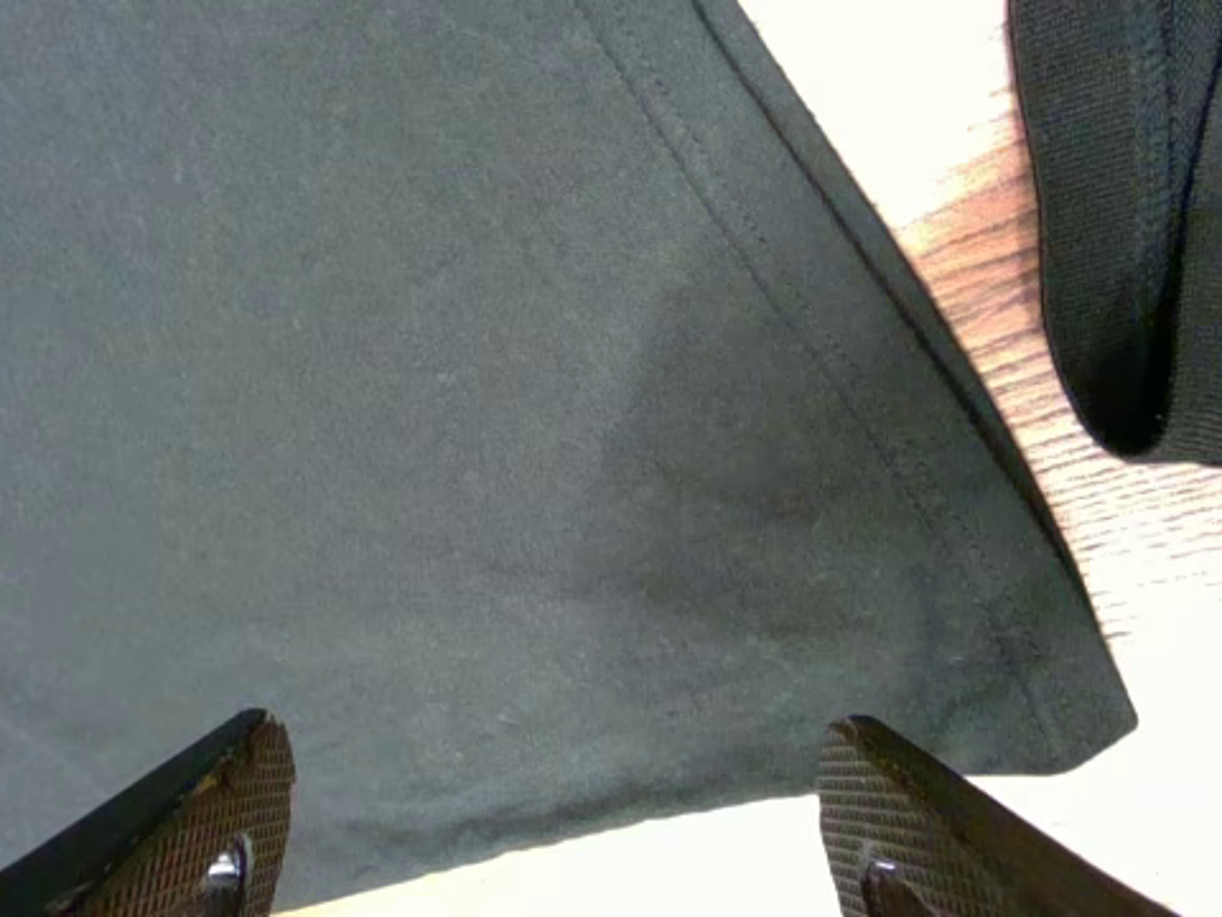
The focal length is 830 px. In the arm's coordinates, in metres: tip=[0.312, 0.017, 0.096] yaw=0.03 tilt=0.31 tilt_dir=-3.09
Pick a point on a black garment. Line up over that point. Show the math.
Black garment: pixel (360, 378)
Spot straight below the gripper: (699, 424)
Error right in the image ≈ -0.087 m
Error up in the image ≈ 0.001 m
Image right, in the arm's axes = (cos(yaw), sin(yaw)) = (cos(0.03), sin(0.03)) = (1.000, 0.030)
Image up, in the arm's axes = (-sin(yaw), cos(yaw)) = (-0.030, 1.000)
Move = error right * image right + error up * image up = -0.087 * (1.000, 0.030) + 0.001 * (-0.030, 1.000) = (-0.087, -0.002) m
Goal = tip + move = (0.312, 0.017) + (-0.087, -0.002) = (0.225, 0.015) m
Length of the move = sqrt((-0.087)^2 + (-0.002)^2) = 0.087 m
Lined up before moving (within 0.02 m)? 0.087 >= 0.02, so no
